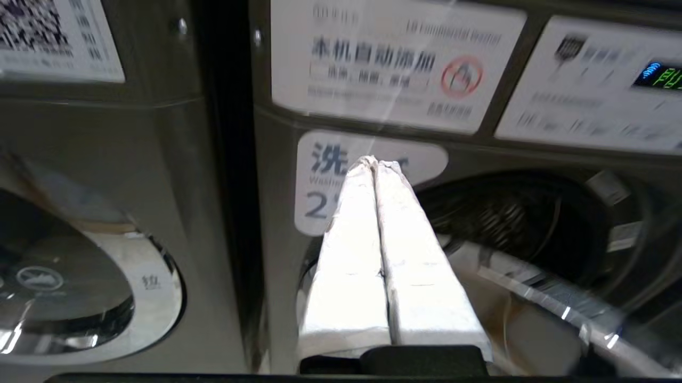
Camera-to-point x=18, y=296 range? Answer: ~541 millimetres.
Estimate the camera's range to point x=421, y=77. Answer: ~294 millimetres.
Between point x=672, y=294 and point x=200, y=28, which is further from where the shot was taken? Answer: Point x=672, y=294.
